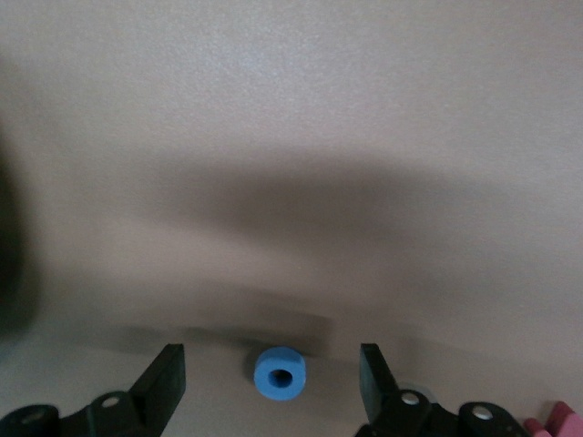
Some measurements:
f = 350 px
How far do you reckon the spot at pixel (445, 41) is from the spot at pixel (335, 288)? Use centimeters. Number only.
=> 11.1
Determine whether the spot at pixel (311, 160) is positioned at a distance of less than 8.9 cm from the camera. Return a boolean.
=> false
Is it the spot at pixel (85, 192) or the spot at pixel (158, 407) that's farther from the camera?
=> spot at pixel (85, 192)
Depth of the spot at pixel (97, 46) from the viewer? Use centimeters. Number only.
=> 13.6
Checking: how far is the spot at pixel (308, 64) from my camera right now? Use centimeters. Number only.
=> 13.8
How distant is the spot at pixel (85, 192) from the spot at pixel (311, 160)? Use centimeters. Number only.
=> 9.7
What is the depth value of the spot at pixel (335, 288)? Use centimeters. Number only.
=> 16.2
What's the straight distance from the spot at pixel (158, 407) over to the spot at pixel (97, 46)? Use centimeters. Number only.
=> 13.8
